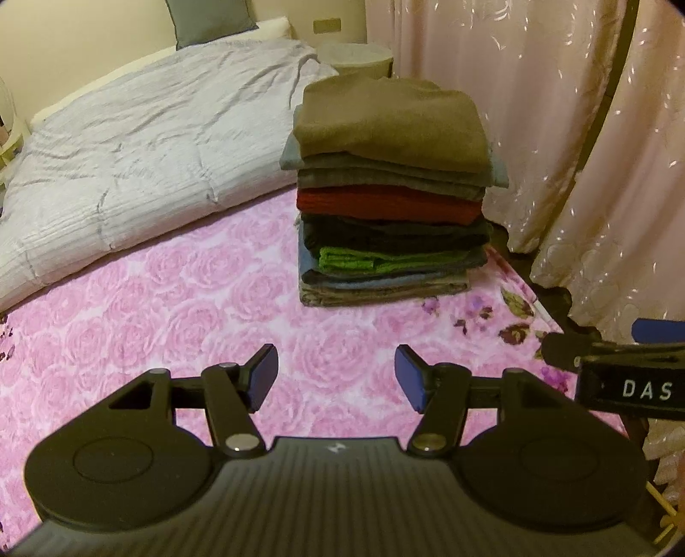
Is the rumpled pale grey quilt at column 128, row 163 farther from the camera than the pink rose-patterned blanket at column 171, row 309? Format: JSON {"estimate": true}
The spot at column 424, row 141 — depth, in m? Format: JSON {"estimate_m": 0.342}
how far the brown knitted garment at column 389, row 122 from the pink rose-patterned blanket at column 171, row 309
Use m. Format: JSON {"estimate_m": 0.520}
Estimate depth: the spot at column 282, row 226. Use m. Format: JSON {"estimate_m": 0.684}
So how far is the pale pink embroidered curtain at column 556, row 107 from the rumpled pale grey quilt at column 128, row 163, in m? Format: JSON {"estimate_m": 1.375}
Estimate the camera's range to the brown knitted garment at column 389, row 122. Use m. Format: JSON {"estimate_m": 0.337}
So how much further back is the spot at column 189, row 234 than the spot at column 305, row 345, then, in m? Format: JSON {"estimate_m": 0.176}
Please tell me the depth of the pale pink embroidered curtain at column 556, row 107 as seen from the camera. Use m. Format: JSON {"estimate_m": 0.764}
